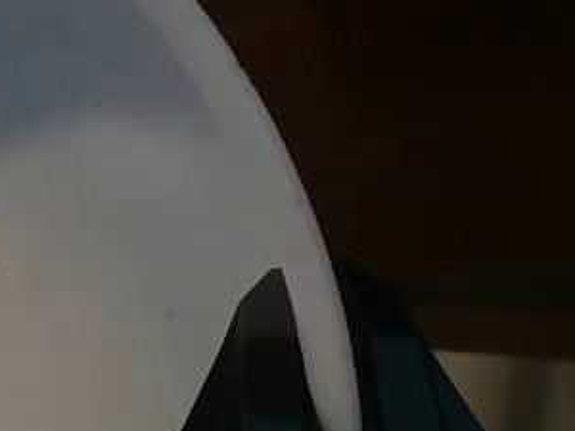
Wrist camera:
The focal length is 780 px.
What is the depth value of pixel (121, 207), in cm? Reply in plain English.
The range from the camera to pixel (121, 207) is 12.2 cm.
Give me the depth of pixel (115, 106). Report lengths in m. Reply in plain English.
Seen from the camera, pixel (115, 106) lies at a depth of 0.117 m.
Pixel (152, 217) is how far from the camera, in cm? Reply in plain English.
From the viewpoint of this photo, pixel (152, 217) is 11.9 cm away.
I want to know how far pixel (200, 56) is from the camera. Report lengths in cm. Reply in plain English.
Pixel (200, 56) has a depth from the camera of 7.0 cm.
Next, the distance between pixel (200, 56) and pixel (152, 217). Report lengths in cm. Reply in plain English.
Taking depth into account, pixel (200, 56) and pixel (152, 217) are 5.3 cm apart.
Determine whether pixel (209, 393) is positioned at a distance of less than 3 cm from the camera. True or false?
False.
